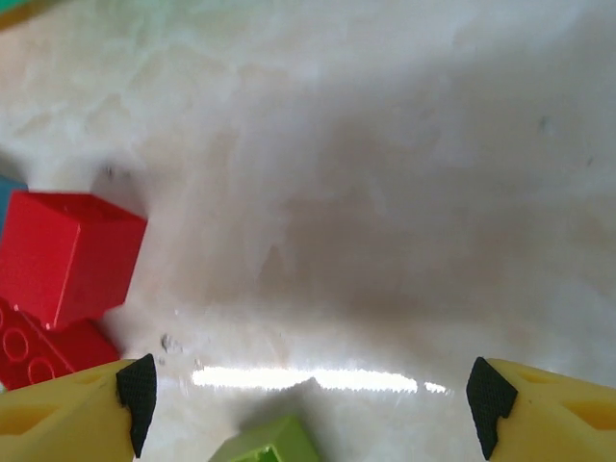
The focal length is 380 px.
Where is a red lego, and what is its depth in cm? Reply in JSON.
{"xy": [69, 247], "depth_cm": 12.2}
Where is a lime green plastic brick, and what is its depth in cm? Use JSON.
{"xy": [281, 440], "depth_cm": 12.1}
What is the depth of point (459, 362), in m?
0.121
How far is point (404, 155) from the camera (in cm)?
12.1
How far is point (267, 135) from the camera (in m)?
0.133
